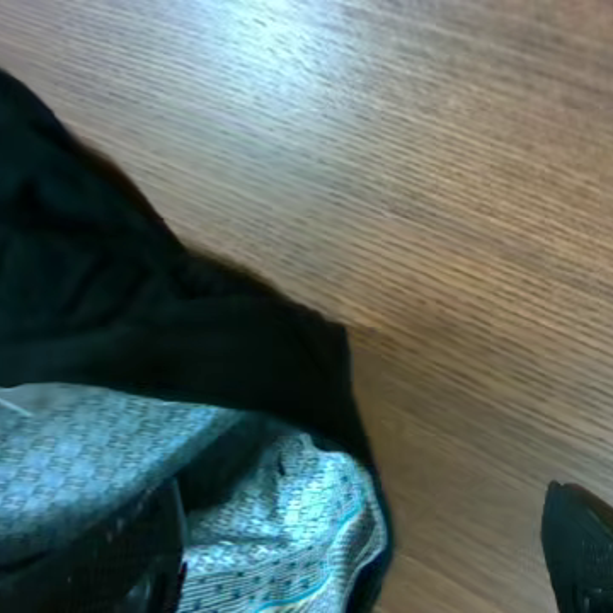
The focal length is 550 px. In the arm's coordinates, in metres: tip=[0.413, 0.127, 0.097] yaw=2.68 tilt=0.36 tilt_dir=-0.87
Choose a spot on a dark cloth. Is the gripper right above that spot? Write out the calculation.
Dark cloth: pixel (19, 278)
Where the gripper would land: (478, 323)
Gap right in the image ≈ -0.157 m
Gap up in the image ≈ 0.012 m
Image right, in the arm's axes = (cos(yaw), sin(yaw)) = (cos(2.68), sin(2.68)) = (-0.895, 0.445)
Image up, in the arm's axes = (-sin(yaw), cos(yaw)) = (-0.445, -0.895)
Move = gap right × image right + gap up × image up = -0.157 × (-0.895, 0.445) + 0.012 × (-0.445, -0.895) = (0.135, -0.081) m
Target = tip + move = (0.413, 0.127) + (0.135, -0.081) = (0.548, 0.046) m
Distance to move = √(0.135² + (-0.081)²) = 0.157 m
Lined up (within 0.02 m)? 0.157 ≥ 0.02, so no
